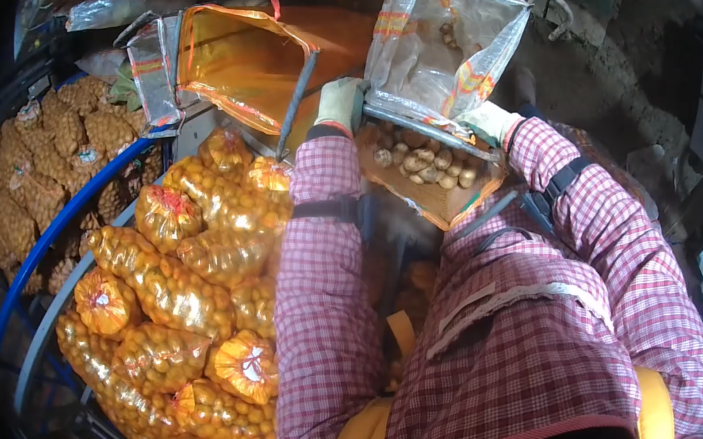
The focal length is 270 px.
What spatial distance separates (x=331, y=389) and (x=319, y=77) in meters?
0.532

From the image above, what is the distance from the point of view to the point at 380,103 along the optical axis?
1.221 feet

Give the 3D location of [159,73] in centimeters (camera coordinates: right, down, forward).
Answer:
(-53.1, -39.2, 52.3)

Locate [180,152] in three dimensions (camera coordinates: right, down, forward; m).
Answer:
(-1.165, -0.445, 1.530)

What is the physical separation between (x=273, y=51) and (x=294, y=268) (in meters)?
0.757

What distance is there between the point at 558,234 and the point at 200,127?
169.4 cm

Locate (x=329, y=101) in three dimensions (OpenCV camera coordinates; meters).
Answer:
(-0.033, -0.169, 0.362)

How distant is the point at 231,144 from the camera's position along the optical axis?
1117 mm

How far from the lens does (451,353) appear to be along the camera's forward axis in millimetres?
186

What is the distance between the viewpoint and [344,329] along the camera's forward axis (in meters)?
0.267

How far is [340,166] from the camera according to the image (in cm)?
34.0

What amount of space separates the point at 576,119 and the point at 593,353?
109.4 cm

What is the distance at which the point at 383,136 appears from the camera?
557 millimetres

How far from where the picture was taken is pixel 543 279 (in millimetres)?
174

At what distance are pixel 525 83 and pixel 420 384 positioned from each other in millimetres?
992

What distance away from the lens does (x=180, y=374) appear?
63.7cm

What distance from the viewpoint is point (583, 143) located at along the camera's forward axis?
2.259 feet

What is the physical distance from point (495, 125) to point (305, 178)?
28.8 centimetres
